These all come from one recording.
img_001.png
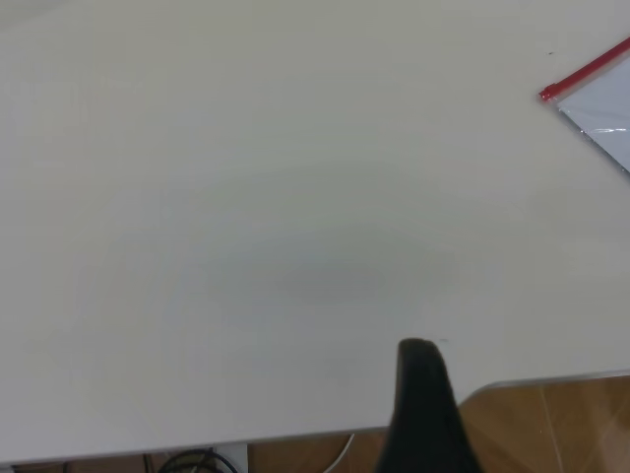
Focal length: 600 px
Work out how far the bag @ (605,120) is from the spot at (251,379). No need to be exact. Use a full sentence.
The estimated distance from the spot at (251,379) to the bag @ (605,120) is 392 millimetres.
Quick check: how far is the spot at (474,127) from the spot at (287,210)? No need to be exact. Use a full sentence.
The Euclidean distance from the spot at (474,127) to the spot at (287,210) measures 189 millimetres.
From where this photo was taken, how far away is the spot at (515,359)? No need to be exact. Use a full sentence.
In camera coordinates, the spot at (515,359) has a depth of 463 millimetres.
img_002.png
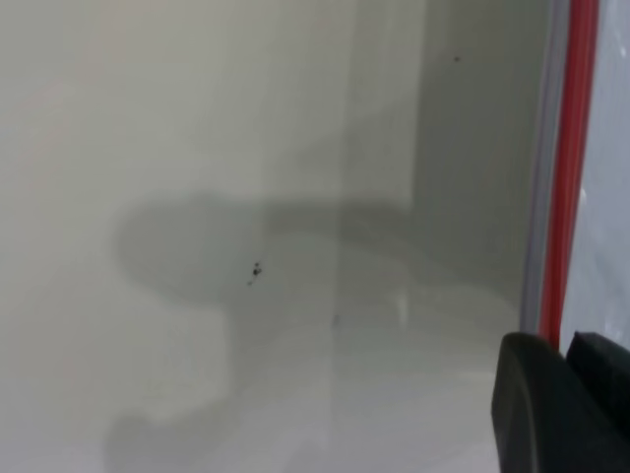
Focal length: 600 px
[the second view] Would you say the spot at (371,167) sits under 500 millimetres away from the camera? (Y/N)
Y
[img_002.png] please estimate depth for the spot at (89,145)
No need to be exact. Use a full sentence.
In camera coordinates, the spot at (89,145) has a depth of 182 millimetres.
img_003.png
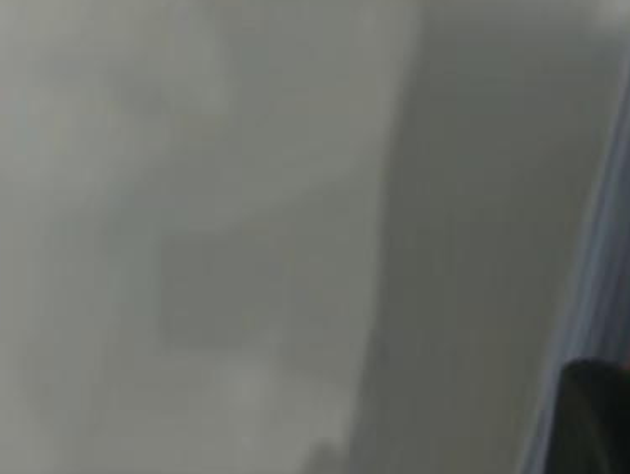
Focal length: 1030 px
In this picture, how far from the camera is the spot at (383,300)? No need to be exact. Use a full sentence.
From the viewpoint of this photo, the spot at (383,300) is 241 millimetres away.
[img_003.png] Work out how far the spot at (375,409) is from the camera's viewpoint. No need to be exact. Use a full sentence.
The distance from the camera to the spot at (375,409) is 232 millimetres.
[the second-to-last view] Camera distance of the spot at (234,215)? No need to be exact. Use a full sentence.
Relative to the camera, the spot at (234,215) sits at a depth of 188 millimetres.
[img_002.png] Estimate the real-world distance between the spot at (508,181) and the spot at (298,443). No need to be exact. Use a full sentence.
Between the spot at (508,181) and the spot at (298,443), the distance is 109 millimetres.
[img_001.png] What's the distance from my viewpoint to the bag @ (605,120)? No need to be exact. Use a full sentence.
The depth of the bag @ (605,120) is 556 millimetres.
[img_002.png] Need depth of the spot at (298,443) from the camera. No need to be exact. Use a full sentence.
The distance between the lens and the spot at (298,443) is 190 millimetres.
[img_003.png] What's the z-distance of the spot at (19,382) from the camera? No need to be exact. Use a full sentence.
The range from the camera to the spot at (19,382) is 220 millimetres.
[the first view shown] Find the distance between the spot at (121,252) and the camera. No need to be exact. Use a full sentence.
From where the picture was taken, the spot at (121,252) is about 507 millimetres away.
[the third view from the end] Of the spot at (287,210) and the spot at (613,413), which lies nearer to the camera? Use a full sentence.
When the spot at (287,210) and the spot at (613,413) are compared by distance to the camera, the closer is the spot at (287,210).
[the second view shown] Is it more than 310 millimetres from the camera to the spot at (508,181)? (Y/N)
N
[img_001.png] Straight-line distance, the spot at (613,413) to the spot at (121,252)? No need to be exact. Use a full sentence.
The straight-line distance between the spot at (613,413) and the spot at (121,252) is 1084 millimetres.
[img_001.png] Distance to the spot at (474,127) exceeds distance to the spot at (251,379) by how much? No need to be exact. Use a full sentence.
The range offset of the spot at (474,127) beyond the spot at (251,379) is 96 millimetres.
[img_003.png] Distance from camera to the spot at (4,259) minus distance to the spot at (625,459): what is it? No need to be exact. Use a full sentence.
The spot at (4,259) sits deeper in the scene than the spot at (625,459), by 123 millimetres.
